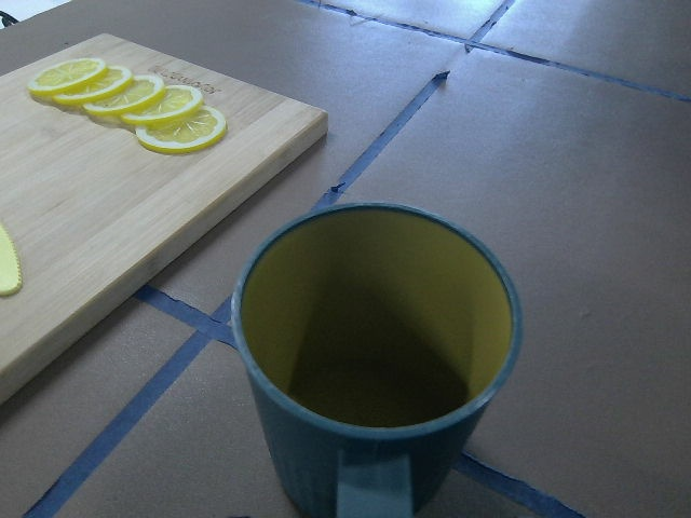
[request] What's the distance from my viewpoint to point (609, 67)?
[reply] It's roughly 46.6 centimetres from the lens.
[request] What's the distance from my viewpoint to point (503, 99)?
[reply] It's roughly 41.7 centimetres from the lens.
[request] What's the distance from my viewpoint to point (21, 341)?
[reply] It's roughly 22.5 centimetres from the lens.
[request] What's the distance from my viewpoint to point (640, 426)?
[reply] It's roughly 22.2 centimetres from the lens.
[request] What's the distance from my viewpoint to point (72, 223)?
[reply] It's roughly 27.7 centimetres from the lens.
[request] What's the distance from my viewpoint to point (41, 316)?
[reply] It's roughly 23.4 centimetres from the lens.
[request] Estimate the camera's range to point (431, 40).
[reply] Somewhere near 49.2 centimetres.
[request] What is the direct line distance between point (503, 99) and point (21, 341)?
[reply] Approximately 37.8 centimetres.
